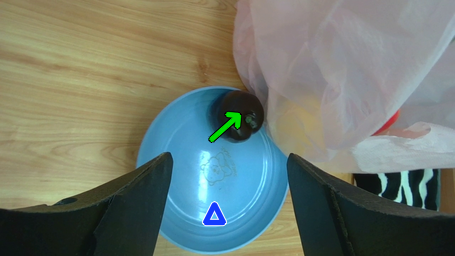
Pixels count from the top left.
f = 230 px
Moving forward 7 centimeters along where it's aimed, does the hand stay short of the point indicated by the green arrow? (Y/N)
Y
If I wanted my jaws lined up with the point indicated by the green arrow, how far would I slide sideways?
right 0.9 centimeters
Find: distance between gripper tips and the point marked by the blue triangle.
17.1 centimeters
